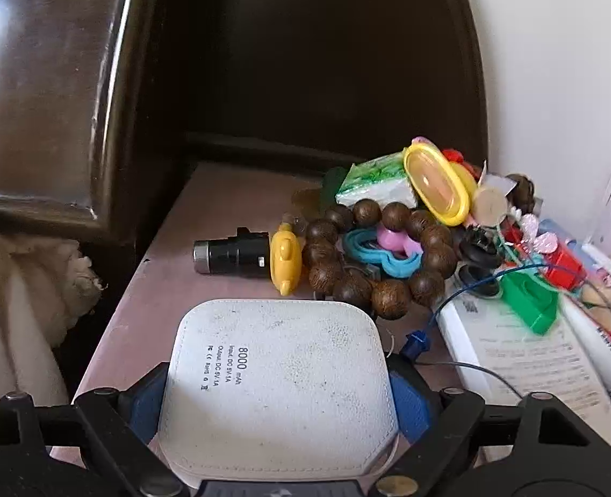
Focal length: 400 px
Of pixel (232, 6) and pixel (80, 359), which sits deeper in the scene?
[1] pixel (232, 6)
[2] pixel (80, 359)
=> [1]
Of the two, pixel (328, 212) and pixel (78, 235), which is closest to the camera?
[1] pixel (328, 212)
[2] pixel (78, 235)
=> [2]
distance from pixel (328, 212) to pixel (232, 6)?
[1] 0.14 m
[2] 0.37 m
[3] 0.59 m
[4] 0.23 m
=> [4]
